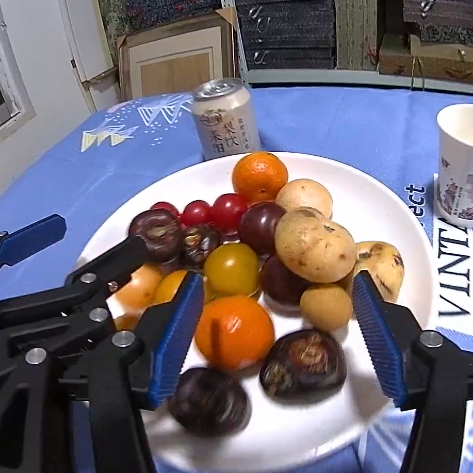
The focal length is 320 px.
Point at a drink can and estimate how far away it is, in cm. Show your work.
Pixel: (221, 109)
Opposite edges: (195, 123), (253, 111)
Span in pixels = √((253 − 195)² + (123 − 111)²) = 59 px
Actual span ≈ 6.0 cm
Distance from the camera = focal length × actual span ÷ span in pixels = 320 × 6.0 ÷ 59 = 32.5 cm
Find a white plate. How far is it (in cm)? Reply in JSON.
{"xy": [281, 437], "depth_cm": 12.6}
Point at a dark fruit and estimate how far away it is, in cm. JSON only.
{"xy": [210, 402], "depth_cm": 13.1}
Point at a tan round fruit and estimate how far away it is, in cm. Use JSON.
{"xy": [324, 304], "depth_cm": 15.6}
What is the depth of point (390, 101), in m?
0.406
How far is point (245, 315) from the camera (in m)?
0.153
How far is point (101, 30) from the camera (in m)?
1.225
